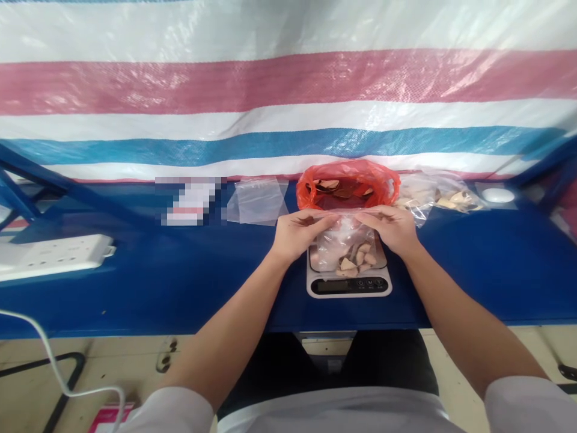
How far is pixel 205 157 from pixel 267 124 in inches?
6.24

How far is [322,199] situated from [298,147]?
0.513 ft

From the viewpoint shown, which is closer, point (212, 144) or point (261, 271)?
point (261, 271)

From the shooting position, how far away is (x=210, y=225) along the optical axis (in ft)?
1.592

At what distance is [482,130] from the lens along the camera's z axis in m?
0.316

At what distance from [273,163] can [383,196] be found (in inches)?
10.49

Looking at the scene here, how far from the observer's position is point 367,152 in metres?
0.379

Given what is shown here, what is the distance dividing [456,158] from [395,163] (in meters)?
0.147

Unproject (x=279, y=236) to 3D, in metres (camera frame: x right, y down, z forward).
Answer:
(-0.011, 0.040, 0.291)

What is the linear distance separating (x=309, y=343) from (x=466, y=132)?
1.100 meters

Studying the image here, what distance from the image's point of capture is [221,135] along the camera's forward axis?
365mm

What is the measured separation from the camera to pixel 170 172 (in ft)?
1.656

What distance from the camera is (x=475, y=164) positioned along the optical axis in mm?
386

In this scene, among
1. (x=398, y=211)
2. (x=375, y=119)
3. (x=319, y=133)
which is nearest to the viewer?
(x=398, y=211)

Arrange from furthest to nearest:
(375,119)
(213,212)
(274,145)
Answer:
(213,212) → (274,145) → (375,119)

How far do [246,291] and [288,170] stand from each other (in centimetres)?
34.3

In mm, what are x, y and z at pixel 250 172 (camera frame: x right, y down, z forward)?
(-86, -138, 480)

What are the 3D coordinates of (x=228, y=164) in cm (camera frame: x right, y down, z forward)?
(-13.1, -15.9, 46.8)

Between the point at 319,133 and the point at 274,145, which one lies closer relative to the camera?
the point at 319,133

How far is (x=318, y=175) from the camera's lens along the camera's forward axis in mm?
464

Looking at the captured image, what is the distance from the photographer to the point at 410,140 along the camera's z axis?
0.345 metres

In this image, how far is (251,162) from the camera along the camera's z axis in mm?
460

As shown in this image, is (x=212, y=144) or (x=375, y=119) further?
(x=212, y=144)
